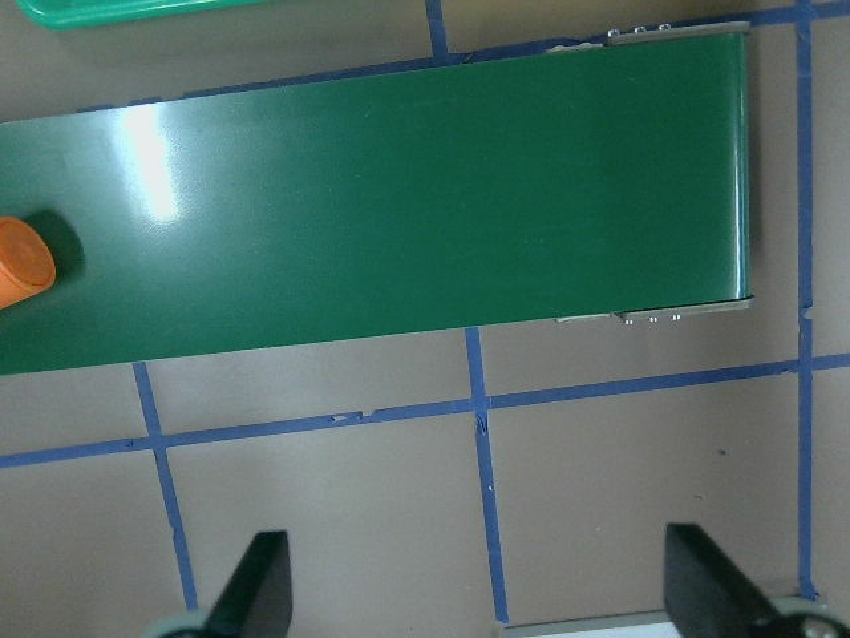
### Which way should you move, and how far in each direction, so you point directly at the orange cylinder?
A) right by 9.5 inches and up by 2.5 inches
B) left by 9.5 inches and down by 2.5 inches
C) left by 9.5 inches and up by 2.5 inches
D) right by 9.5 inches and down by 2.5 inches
C)

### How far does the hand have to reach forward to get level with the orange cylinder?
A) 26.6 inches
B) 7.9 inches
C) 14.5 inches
B)

